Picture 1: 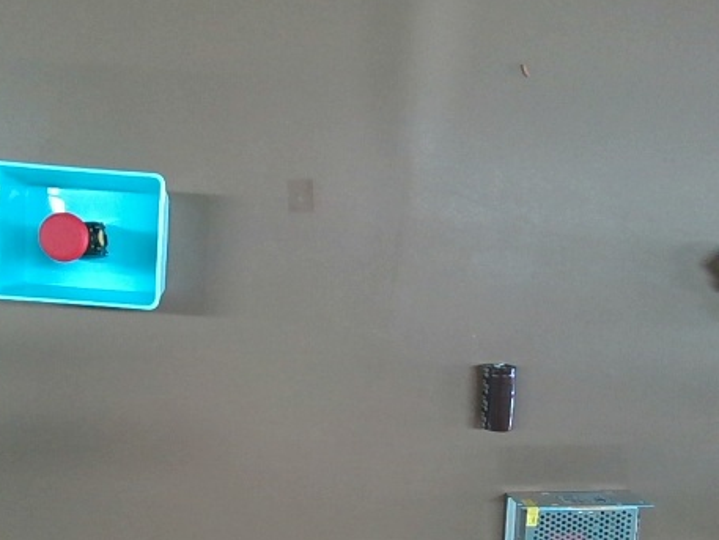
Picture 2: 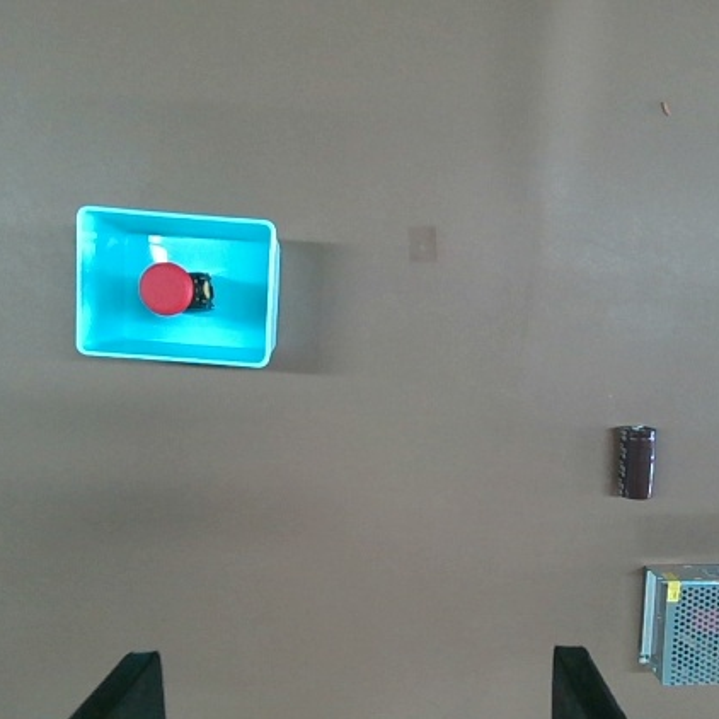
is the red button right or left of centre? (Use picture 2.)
left
